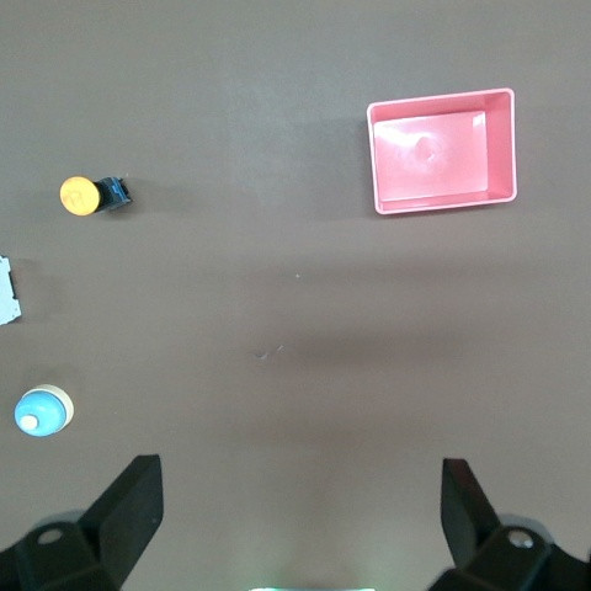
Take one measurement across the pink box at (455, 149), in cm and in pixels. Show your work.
True size ≈ 15.3 cm
Opposite edges: (372, 158), (514, 144)
Size in the image = √((514 - 372)² + (158 - 144)²) = 143 px
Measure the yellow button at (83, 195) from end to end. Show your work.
True size ≈ 3.8 cm
Opposite edges: (60, 195), (99, 195)
Size in the image = 99 - 60 = 39 px
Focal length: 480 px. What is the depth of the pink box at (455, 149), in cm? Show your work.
Depth = focal length × true size / size in the image = 480 × 15.3 / 143 = 51.4 cm
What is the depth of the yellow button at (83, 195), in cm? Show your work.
Depth = focal length × true size / size in the image = 480 × 3.8 / 39 = 46.8 cm
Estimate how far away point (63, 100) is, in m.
0.531
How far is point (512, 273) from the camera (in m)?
0.573
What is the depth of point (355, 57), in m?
0.520
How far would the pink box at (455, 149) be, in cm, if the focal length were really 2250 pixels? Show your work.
Depth = focal length × true size / size in the image = 2250 × 15.3 / 143 = 240.7 cm
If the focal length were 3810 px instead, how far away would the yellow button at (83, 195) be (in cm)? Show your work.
Depth = focal length × true size / size in the image = 3810 × 3.8 / 39 = 371.2 cm
